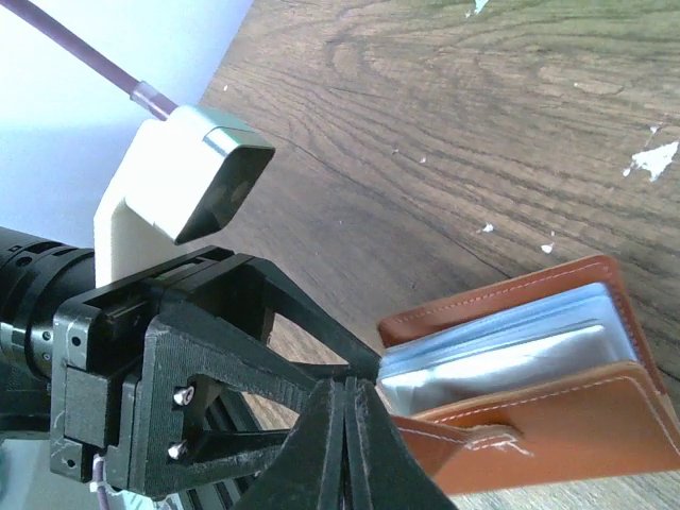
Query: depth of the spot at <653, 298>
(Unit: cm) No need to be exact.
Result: Roughly 17 cm
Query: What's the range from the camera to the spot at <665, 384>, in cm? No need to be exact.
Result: Roughly 16 cm
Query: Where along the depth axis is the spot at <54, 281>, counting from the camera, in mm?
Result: Roughly 162 mm
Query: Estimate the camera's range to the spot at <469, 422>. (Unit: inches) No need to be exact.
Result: Roughly 5 in
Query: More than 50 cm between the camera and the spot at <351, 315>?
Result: No
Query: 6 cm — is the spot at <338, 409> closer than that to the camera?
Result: No
